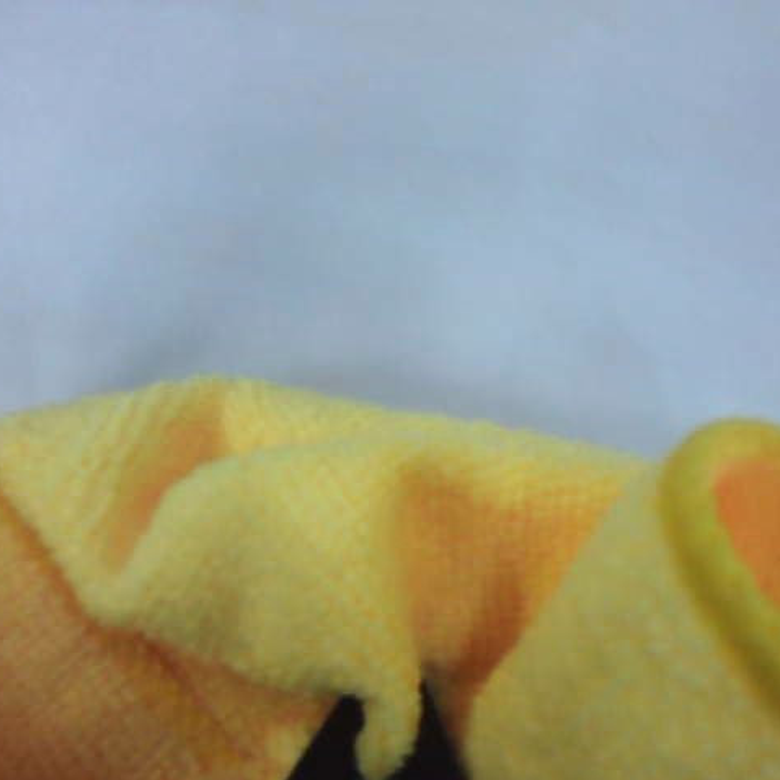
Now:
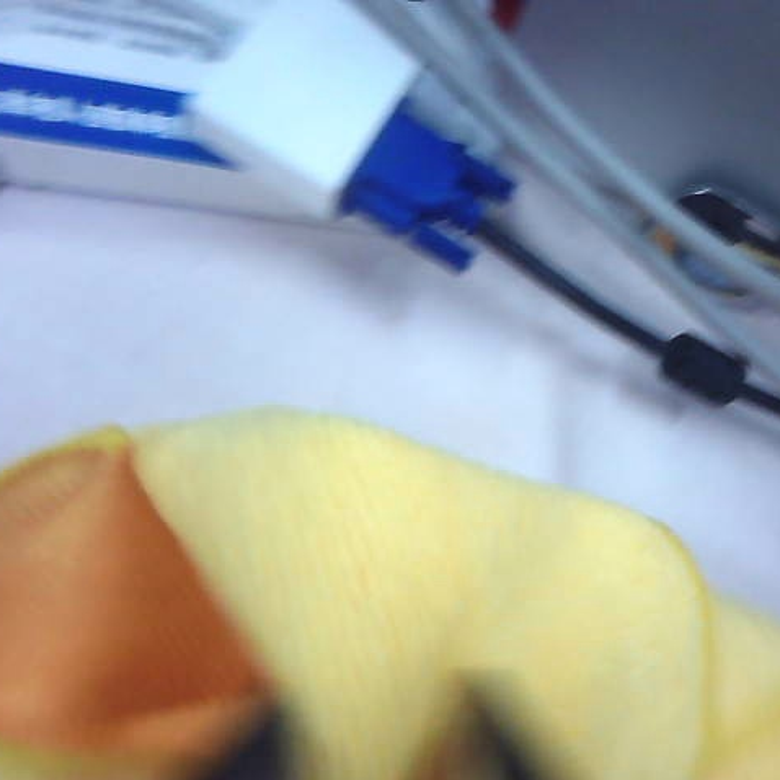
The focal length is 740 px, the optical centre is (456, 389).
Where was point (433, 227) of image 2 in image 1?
out of view
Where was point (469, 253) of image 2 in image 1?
out of view
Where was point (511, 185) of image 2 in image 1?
out of view
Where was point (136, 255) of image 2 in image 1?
out of view
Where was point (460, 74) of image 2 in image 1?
out of view
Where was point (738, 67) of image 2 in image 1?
out of view
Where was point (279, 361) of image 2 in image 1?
out of view
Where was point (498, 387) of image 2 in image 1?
out of view
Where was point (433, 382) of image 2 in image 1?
out of view
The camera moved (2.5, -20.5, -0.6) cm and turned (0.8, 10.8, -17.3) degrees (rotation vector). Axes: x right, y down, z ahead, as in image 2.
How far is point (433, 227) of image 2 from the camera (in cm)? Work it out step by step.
Same point in image 1: out of view, so can't triangulate
Depth: about 18.9 cm
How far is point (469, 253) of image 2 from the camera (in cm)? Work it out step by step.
Same point in image 1: out of view, so can't triangulate
Depth: about 19.0 cm
